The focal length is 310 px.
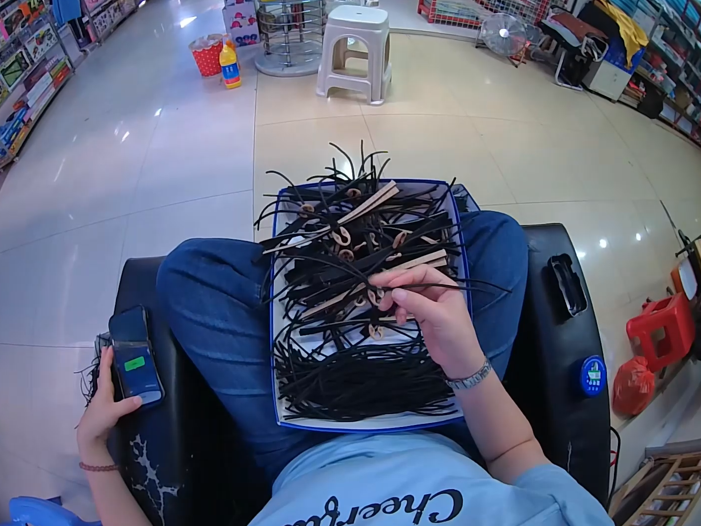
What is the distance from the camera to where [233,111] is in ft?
4.893

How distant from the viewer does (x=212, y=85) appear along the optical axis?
5.402 feet

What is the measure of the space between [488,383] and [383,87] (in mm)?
1510

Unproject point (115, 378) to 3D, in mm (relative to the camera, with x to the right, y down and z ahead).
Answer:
(-353, 179, 337)

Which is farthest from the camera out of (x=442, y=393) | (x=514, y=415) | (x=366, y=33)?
(x=366, y=33)

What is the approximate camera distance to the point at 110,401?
296 mm

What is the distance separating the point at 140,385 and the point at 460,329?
0.436 meters

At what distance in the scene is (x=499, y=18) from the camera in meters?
1.658

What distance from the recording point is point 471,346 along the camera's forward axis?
29.5 centimetres

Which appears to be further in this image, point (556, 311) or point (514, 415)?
point (556, 311)

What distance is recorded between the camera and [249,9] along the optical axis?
5.017ft

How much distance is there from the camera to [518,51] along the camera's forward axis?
6.017 ft

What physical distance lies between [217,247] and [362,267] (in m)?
0.202

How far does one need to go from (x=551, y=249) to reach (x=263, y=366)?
0.544 m

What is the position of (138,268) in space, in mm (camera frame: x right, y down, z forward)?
(-374, 11, 448)

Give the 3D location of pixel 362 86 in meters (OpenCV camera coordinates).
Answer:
(0.077, -0.884, 1.356)

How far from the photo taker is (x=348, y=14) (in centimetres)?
112.3

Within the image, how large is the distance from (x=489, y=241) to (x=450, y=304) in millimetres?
187

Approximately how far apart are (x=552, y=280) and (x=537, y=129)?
5.746ft

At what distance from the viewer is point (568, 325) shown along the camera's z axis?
425mm

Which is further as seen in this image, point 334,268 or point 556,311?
point 556,311

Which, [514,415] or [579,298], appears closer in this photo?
[514,415]

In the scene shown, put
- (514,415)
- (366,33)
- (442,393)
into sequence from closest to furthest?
1. (514,415)
2. (442,393)
3. (366,33)
